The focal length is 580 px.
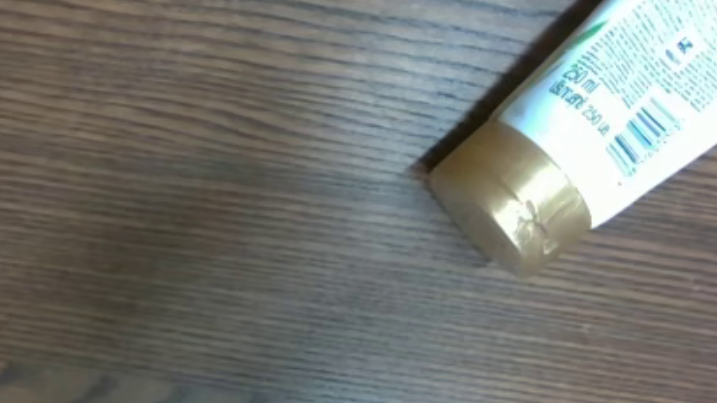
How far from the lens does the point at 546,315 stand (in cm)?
23.0

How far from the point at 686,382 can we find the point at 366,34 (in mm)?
185

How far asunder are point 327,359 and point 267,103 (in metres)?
0.102

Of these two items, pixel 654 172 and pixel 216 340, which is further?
pixel 216 340

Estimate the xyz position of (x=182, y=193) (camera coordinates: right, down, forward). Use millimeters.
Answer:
(-67, -3, 214)

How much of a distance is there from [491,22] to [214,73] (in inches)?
4.03

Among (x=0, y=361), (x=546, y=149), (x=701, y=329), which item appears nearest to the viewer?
(x=546, y=149)

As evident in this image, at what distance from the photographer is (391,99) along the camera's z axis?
217 millimetres

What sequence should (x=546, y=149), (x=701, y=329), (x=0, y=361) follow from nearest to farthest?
(x=546, y=149)
(x=0, y=361)
(x=701, y=329)

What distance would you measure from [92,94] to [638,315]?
0.226 meters

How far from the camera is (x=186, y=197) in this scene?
0.214 meters

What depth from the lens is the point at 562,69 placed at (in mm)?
183

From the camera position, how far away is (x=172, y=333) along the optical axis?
8.62 inches

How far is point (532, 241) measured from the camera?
0.183 m

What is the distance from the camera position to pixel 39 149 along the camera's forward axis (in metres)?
0.208

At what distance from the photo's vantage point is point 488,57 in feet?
0.717

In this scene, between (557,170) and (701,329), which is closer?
(557,170)

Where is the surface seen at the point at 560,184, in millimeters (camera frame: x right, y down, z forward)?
(59, -5, 176)

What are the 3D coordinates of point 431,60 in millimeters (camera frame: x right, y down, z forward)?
(26, -51, 217)

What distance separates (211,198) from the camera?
21.5cm

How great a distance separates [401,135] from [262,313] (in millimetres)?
87

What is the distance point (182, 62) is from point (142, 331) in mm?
105
